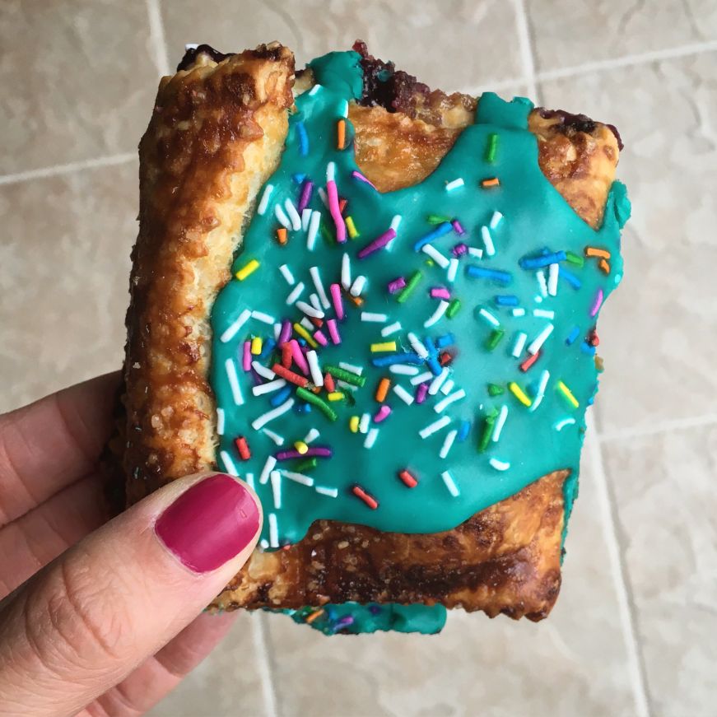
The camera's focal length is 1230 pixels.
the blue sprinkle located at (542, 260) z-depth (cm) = 21
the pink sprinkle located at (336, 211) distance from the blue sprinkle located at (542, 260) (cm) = 4
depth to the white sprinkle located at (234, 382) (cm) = 21
